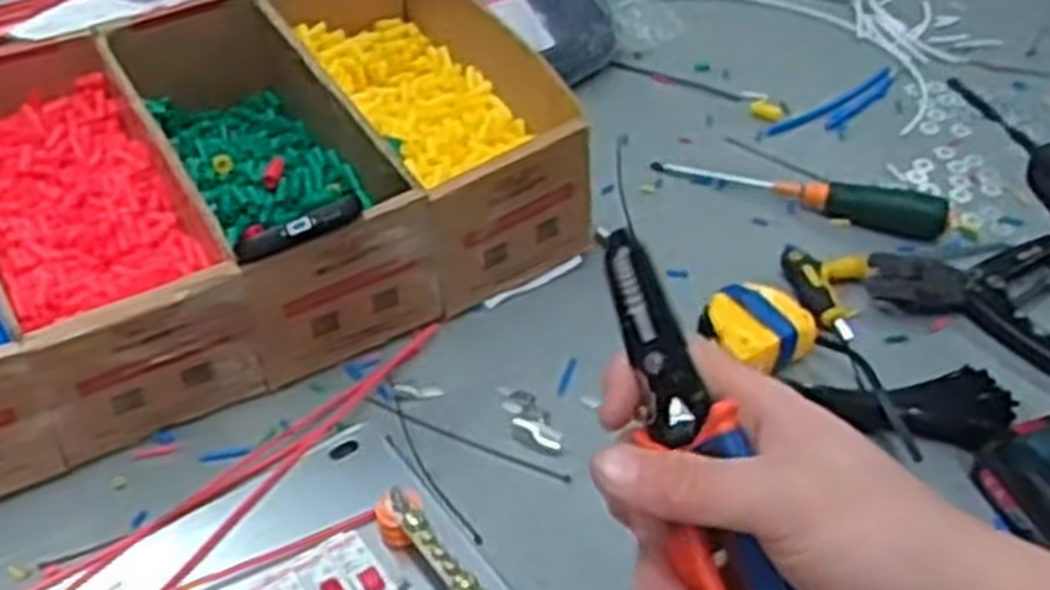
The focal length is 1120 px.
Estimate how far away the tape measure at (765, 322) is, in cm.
74.8
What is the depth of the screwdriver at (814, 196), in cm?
87.7
